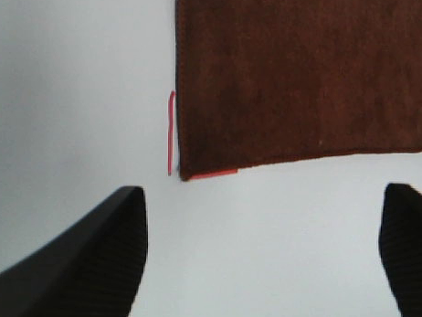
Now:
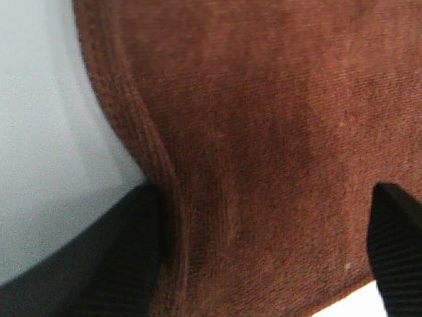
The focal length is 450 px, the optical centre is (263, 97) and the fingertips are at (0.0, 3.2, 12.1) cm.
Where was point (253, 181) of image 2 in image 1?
[263, 68]
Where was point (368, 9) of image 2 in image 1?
out of view
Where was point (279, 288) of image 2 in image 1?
[278, 139]
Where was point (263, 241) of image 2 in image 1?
[269, 106]
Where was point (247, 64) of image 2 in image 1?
[262, 1]
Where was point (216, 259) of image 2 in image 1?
[241, 104]
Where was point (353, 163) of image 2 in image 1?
[325, 78]
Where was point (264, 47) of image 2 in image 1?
out of view
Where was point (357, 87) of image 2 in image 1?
[327, 31]
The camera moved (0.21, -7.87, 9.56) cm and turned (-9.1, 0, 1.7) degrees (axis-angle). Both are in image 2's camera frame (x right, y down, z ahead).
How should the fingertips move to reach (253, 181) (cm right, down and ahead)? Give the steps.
Match in image 1: (263, 68)
Lens distortion: small
Corrected for the turn = (263, 68) rotated by (9.1, 0, -1.7) degrees = (261, -5)
Disparity in y = -5 - 181 = -186 px
Pixels from centre = -5 - 97 = -102 px
Depth = (focal length * move down - pixels from centre * move ahead) / disparity = (450 * (-7.87) - (-102) * 9.56) / (-186) = (-3541.5 - (-975.12)) / (-186) = -2566.38 / (-186) = 13.8 cm
Right of the camera = (x - centre x) * depth / focal length = (253 - 263) * 13.8 / 450 = -0.3 cm
Down from the camera = (y - centre y) * depth / focal length = (181 - 97) * 13.8 / 450 = 2.6 cm
Offset = (right, down, depth) - fingertips = (-0.3, 2.6, 13.8) - (0.0, 3.2, 12.1) = (-0.3, -0.6, 1.7) cm
Would closing now pinch that exact spot? no
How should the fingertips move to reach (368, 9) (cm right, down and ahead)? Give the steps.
Match in image 1: out of view, so can't triangulate
Estimated depth ≈ 16.3 cm
Right of the camera = (x - centre x) * depth / focal length = (368 - 263) * 16.3 / 450 = 3.8 cm
Down from the camera = (y - centre y) * depth / focal length = (9 - 97) * 16.3 / 450 = -3.2 cm
Offset = (right, down, depth) - fingertips = (3.8, -3.2, 16.3) - (0.0, 3.2, 12.1) = (3.8, -6.4, 4.2) cm
Would closing now pinch that exact spot? no
